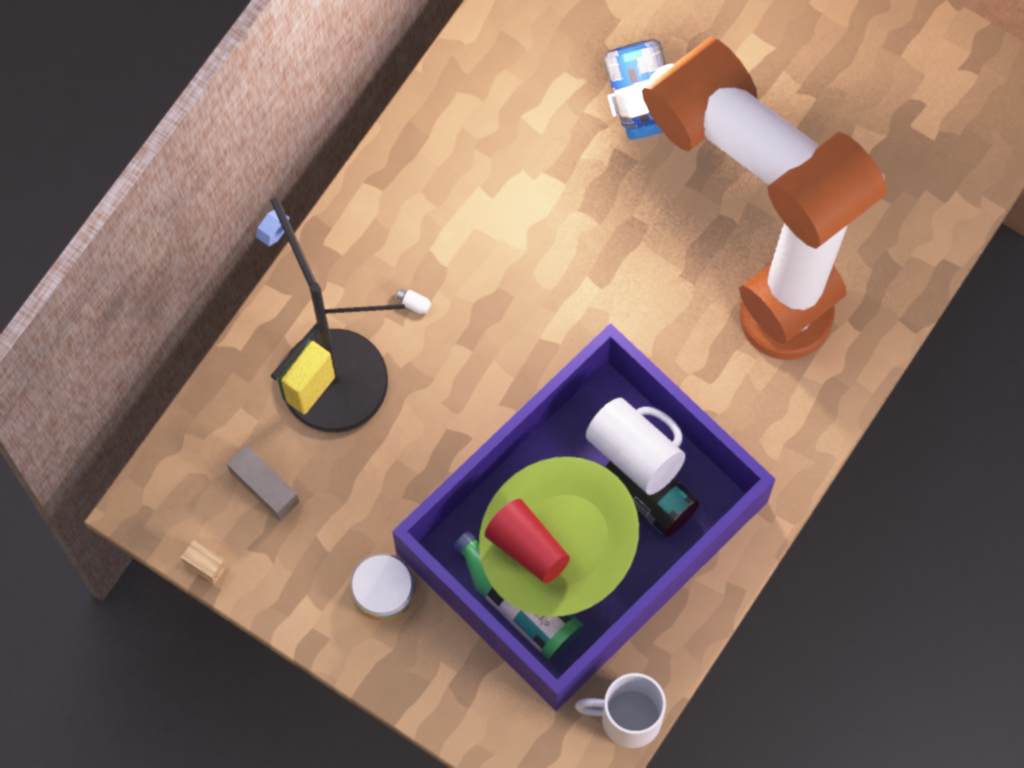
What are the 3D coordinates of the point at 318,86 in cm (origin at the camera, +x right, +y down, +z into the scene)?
(-26.2, -40.4, 391.9)

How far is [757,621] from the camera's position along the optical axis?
4.434 m

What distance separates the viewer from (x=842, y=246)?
395.5 cm

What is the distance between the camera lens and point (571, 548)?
3.744 metres

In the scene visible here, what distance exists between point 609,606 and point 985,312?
1070mm

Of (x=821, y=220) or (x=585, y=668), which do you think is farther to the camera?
(x=585, y=668)

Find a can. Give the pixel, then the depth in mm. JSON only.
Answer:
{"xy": [382, 586], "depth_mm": 3783}

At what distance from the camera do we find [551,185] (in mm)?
3981

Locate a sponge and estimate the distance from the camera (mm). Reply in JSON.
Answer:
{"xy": [306, 377], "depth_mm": 3616}

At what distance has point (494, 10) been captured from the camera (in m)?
4.057

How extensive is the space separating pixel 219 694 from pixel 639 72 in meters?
1.246

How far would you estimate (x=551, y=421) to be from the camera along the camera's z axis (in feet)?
12.731

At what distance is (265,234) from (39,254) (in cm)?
108.1

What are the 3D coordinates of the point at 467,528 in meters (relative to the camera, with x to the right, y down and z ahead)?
(-0.059, 0.192, 3.838)

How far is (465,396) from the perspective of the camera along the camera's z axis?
389.4 cm

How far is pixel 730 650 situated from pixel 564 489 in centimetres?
75.0

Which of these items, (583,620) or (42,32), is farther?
(42,32)

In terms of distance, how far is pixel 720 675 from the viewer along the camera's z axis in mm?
4410

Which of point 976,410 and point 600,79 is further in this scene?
point 976,410
